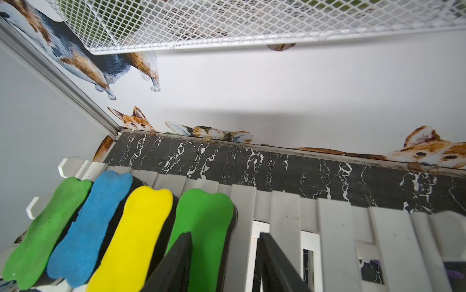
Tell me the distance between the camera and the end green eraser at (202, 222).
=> In camera coordinates, the end green eraser at (202, 222) has a depth of 10.2 cm.
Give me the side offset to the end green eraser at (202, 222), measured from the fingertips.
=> To line the gripper up with the end green eraser at (202, 222), it needs to move 1.6 cm to the left.
